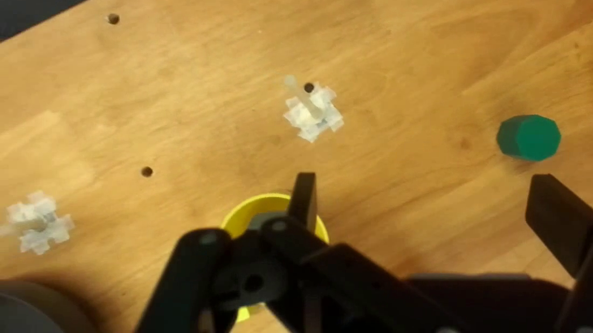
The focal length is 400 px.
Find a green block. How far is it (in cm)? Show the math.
Location: (528, 138)
Opposite edges: (523, 159), (534, 115)
Size in pixels = √((534 - 523)² + (159 - 115)²) = 45 px
Actual size ≈ 3.8 cm
Distance from the camera = focal length × actual size / size in pixels = 400 × 3.8 / 45 = 33.8 cm
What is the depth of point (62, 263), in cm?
34.2
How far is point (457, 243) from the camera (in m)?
0.368
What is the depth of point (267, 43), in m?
0.349
